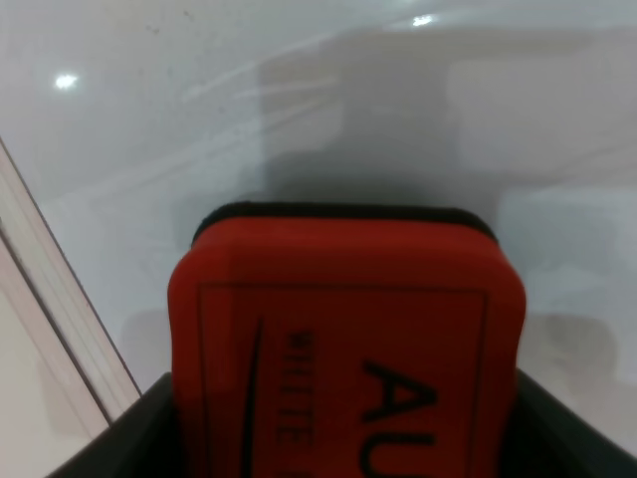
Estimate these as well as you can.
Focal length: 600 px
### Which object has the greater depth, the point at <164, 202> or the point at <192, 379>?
The point at <164, 202>

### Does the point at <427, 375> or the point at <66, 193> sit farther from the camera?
The point at <66, 193>

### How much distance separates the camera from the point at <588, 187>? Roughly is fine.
112 mm

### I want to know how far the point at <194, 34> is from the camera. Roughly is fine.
110 mm

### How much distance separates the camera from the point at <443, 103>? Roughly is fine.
107 mm

